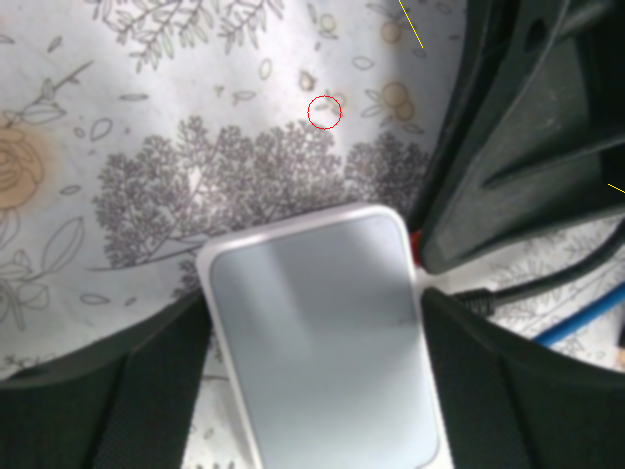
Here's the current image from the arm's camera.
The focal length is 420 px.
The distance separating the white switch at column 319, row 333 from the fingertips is 1.5 centimetres.
